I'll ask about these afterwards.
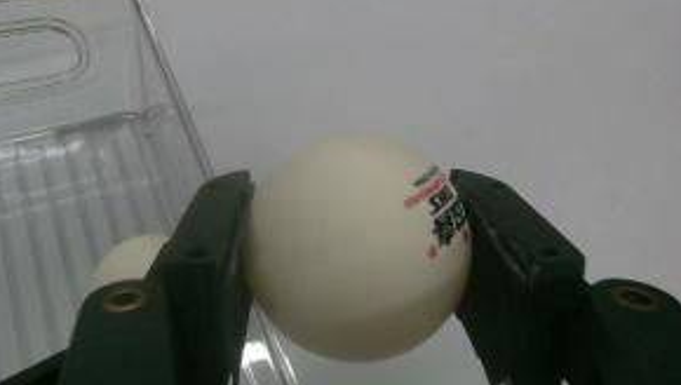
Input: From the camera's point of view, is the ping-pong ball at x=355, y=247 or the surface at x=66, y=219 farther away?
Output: the surface at x=66, y=219
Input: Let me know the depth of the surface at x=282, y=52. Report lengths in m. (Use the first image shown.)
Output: 0.276 m
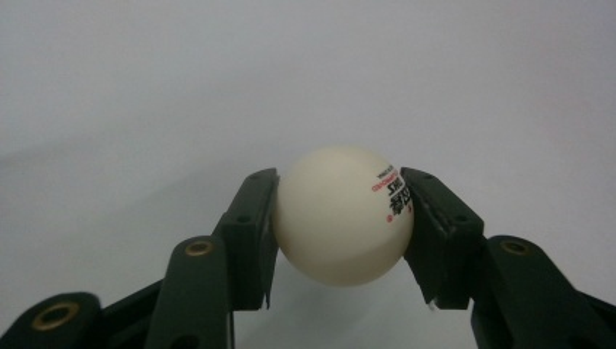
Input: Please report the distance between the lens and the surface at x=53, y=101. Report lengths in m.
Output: 0.160 m
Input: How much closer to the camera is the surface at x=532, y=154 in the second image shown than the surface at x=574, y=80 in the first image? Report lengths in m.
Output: 0.122 m
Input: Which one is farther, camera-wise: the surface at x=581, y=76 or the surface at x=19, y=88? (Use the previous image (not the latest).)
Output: the surface at x=581, y=76
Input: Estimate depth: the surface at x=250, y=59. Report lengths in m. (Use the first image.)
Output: 0.268 m
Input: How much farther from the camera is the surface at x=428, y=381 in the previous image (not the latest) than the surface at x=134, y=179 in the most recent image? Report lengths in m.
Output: 0.058 m
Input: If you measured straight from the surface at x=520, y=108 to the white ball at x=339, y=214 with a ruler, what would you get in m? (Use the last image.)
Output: 0.215 m
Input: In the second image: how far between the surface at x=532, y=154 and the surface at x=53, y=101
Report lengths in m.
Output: 0.278 m
